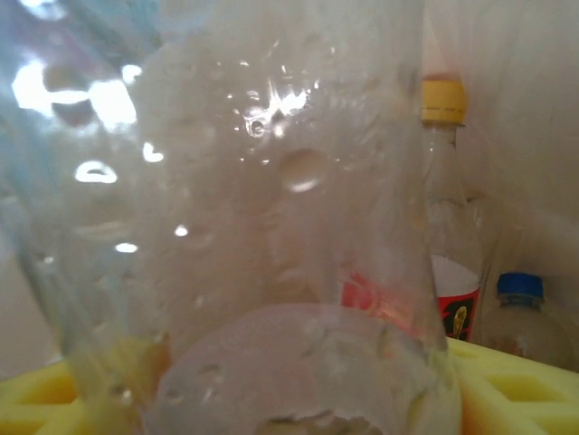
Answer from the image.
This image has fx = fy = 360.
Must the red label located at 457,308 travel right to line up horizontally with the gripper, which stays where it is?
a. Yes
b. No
b
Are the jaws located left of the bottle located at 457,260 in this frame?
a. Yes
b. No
a
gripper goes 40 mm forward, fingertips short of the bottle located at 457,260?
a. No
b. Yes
b
